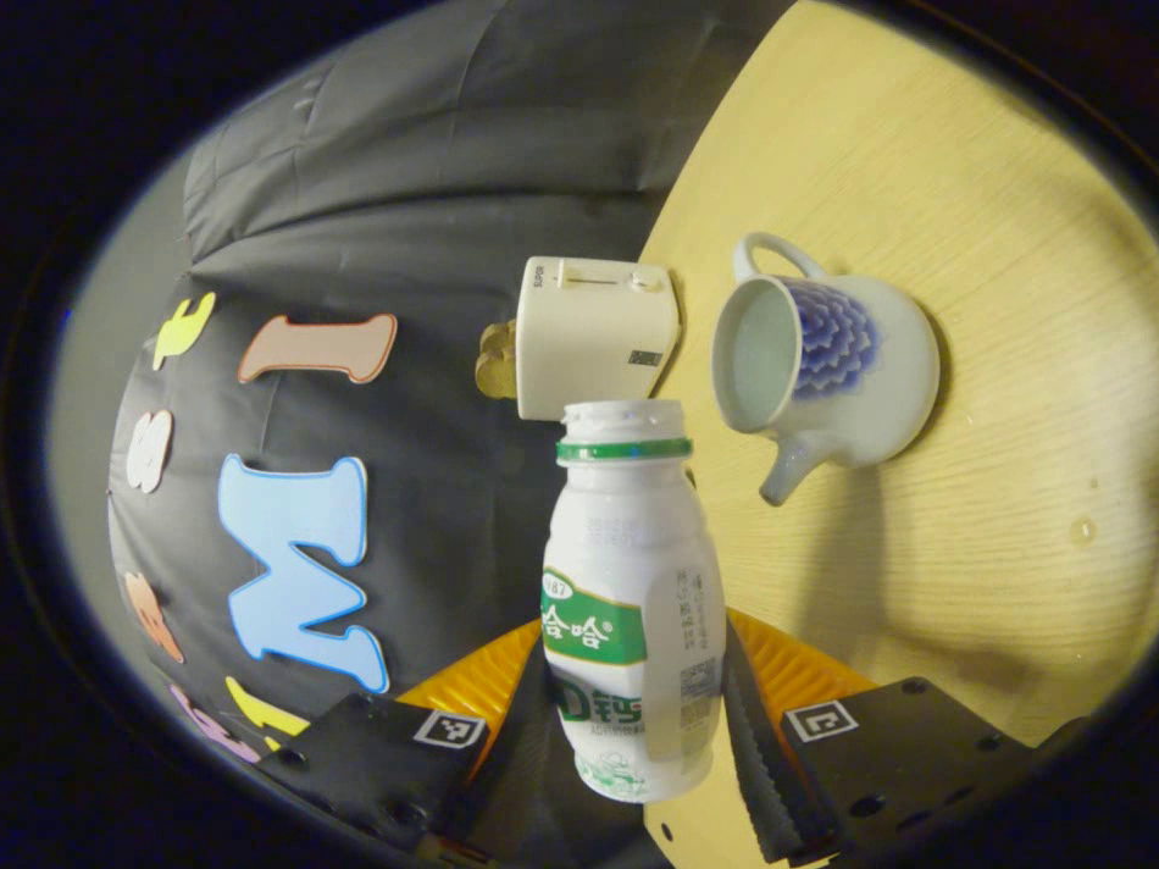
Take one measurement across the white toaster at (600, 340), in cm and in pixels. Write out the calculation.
Actual size ≈ 16.4 cm
Edge pixels: (515, 337), (676, 344)
Size in the image = √((676 - 515)² + (344 - 337)²) = 161 px
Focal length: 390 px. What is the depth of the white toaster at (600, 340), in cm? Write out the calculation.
Distance from the camera = focal length × actual size / size in the image = 390 × 16.4 / 161 = 39.7 cm
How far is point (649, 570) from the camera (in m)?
0.09
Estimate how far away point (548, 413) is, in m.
0.51
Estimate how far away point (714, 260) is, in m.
0.33
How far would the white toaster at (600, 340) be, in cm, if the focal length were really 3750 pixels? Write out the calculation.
Distance from the camera = focal length × actual size / size in the image = 3750 × 16.4 / 161 = 382.0 cm
